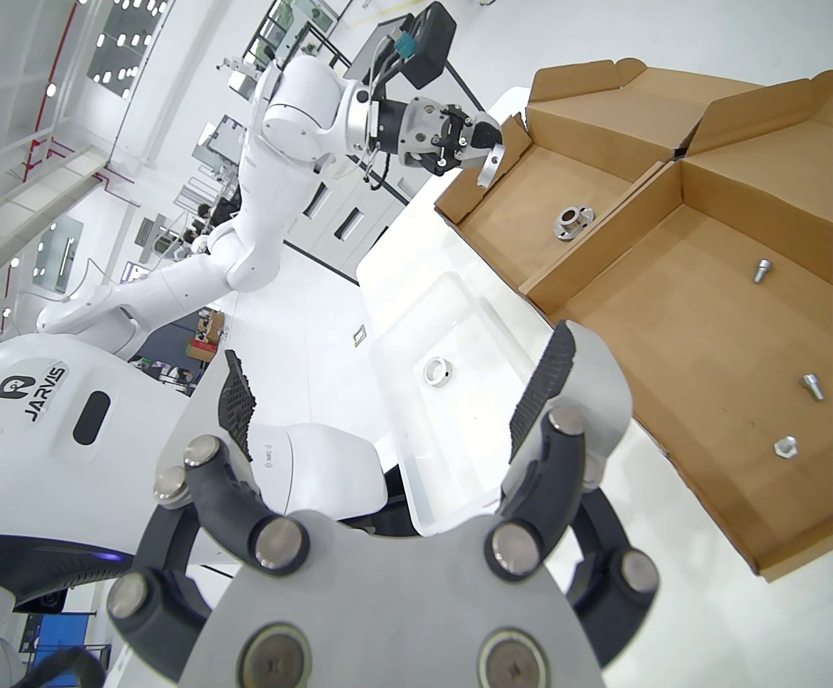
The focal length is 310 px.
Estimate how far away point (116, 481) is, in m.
0.33
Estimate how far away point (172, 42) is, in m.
4.17
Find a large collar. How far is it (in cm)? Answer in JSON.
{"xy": [491, 165], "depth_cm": 35.8}
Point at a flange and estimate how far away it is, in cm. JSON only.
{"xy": [573, 222], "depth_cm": 42.5}
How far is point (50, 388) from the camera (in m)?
0.32
